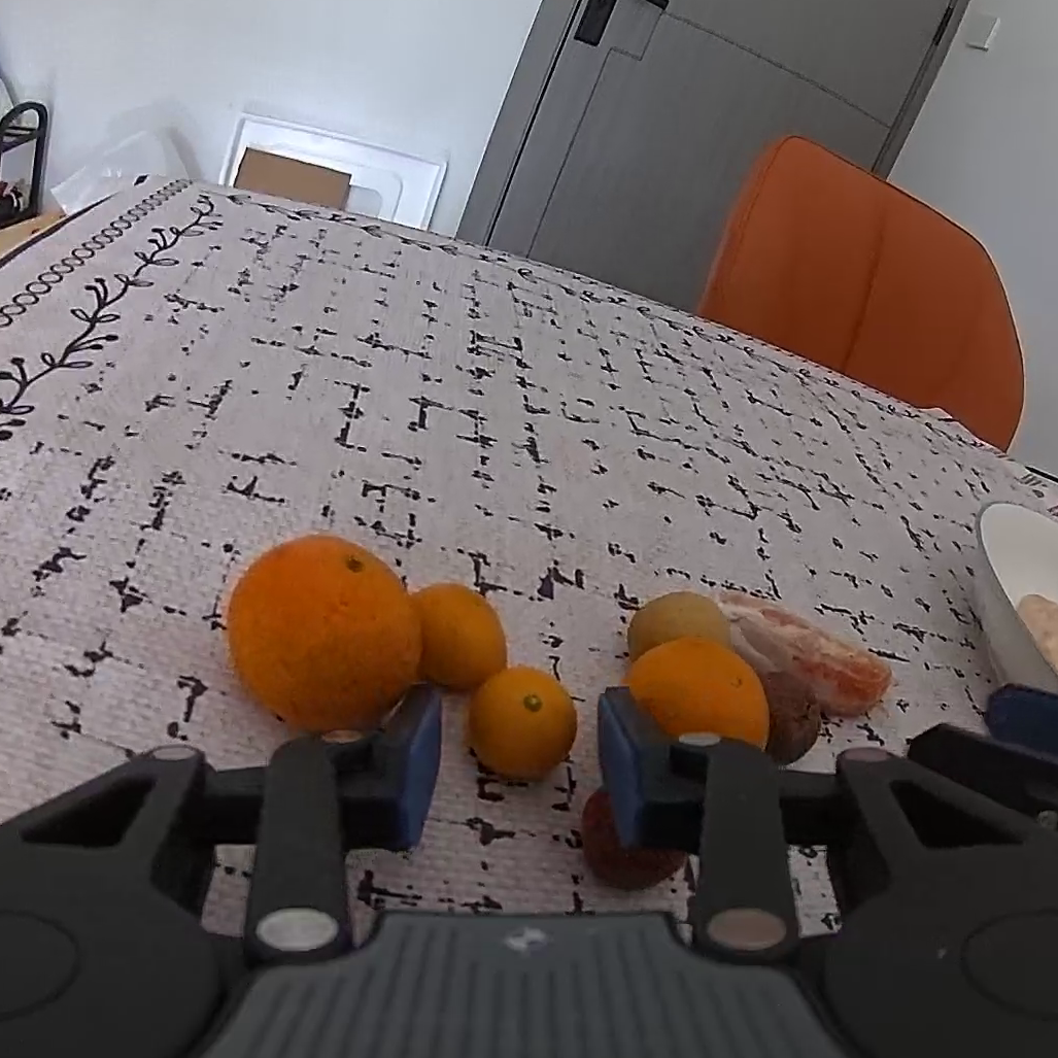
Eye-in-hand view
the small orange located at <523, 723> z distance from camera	155 millimetres
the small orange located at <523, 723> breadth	23 millimetres
